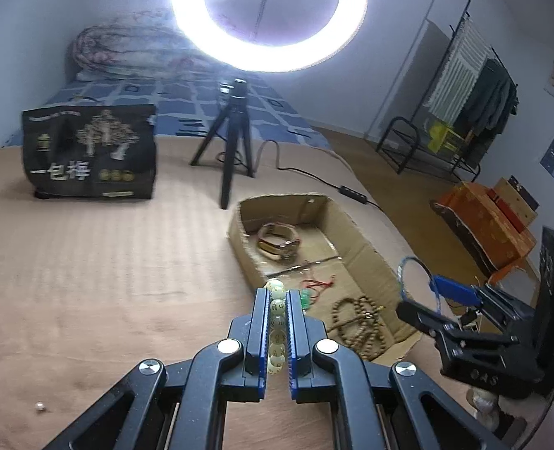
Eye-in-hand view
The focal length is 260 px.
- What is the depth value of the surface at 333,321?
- 30.0 centimetres
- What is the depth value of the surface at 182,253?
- 31.2 centimetres
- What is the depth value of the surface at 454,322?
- 13.8 centimetres
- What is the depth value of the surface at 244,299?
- 29.4 centimetres
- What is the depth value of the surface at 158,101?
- 68.1 centimetres
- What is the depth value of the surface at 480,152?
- 185.0 centimetres
